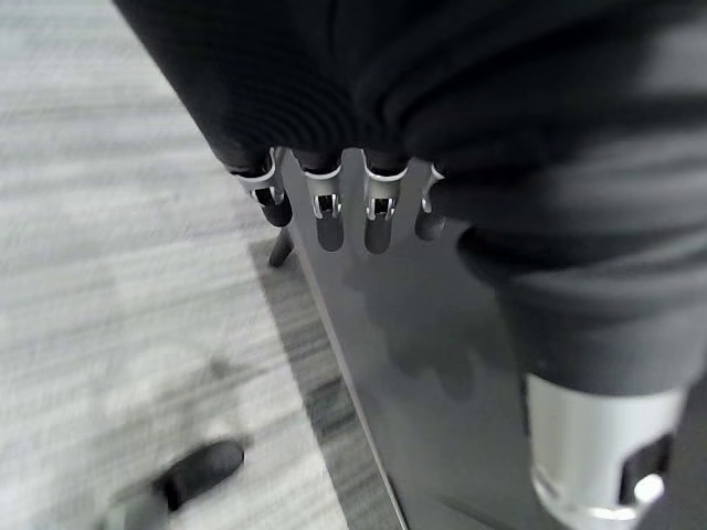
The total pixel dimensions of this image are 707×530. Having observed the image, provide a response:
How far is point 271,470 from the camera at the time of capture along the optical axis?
0.57m

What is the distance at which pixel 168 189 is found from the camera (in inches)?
23.93

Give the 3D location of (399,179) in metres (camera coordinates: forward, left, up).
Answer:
(0.145, -0.017, 0.044)

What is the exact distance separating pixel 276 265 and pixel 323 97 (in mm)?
594

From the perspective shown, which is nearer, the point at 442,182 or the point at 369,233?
the point at 442,182

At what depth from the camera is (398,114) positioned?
6.3 centimetres

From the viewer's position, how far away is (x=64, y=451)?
469mm

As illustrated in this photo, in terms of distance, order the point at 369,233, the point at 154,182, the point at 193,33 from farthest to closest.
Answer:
the point at 154,182
the point at 369,233
the point at 193,33

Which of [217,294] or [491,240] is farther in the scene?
[217,294]

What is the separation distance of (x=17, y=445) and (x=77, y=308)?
0.19 metres

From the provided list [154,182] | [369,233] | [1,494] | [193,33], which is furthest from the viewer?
[154,182]

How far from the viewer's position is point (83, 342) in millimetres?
507

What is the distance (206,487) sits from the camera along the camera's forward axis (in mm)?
511

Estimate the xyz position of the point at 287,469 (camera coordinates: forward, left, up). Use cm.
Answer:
(58.3, 11.9, -31.1)

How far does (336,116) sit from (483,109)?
0.03 m

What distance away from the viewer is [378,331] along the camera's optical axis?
1.050ft

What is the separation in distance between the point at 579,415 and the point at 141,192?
2.261ft

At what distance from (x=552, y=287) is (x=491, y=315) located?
161 mm

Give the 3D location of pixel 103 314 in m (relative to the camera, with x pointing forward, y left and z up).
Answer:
(0.525, 0.384, -0.044)

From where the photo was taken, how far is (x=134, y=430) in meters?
0.51

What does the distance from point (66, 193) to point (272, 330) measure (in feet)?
1.27

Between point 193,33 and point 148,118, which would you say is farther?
point 148,118

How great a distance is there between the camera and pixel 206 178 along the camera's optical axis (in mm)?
635
